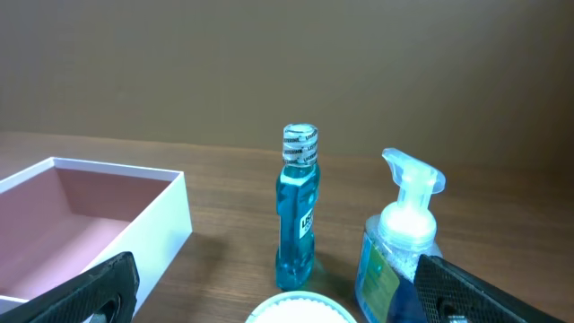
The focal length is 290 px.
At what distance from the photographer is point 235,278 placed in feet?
1.073

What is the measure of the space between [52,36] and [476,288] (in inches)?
31.29

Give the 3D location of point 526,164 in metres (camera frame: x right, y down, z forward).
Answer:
(0.497, 0.008, 0.590)

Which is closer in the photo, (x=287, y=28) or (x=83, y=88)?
(x=287, y=28)

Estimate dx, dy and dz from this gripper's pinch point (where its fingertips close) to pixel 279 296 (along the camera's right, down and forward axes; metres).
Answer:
(-0.004, 0.066, 0.121)

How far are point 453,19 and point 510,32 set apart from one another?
10.0cm

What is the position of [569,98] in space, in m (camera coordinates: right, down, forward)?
(0.517, -0.113, 0.525)

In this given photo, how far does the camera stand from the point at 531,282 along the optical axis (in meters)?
0.333

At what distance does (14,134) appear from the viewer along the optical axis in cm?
69.8

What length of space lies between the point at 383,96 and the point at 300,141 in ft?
1.229

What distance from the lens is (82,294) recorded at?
0.221 ft

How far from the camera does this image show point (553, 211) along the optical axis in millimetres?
461

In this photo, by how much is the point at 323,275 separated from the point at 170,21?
0.524 m

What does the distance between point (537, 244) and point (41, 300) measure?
52.1cm

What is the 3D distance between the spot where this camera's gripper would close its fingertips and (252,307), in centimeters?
23.3

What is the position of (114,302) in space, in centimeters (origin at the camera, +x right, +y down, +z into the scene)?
(-4.8, 4.0, 8.1)

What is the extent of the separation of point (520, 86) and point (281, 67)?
0.442m

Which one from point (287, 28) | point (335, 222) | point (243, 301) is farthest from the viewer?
point (287, 28)

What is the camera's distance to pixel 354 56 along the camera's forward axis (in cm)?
54.0

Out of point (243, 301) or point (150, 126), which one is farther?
point (150, 126)

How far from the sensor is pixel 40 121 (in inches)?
27.20

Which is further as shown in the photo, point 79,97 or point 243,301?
point 79,97

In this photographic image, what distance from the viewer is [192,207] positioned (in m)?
0.446

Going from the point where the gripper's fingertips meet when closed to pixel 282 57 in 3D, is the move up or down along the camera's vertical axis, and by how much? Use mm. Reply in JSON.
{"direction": "up", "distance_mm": 231}

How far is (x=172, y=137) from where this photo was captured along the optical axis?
2.183 ft

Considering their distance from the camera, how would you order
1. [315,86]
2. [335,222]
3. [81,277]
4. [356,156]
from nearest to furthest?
[81,277] < [335,222] < [315,86] < [356,156]

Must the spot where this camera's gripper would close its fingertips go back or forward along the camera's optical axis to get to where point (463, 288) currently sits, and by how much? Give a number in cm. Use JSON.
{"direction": "back", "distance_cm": 2.2}
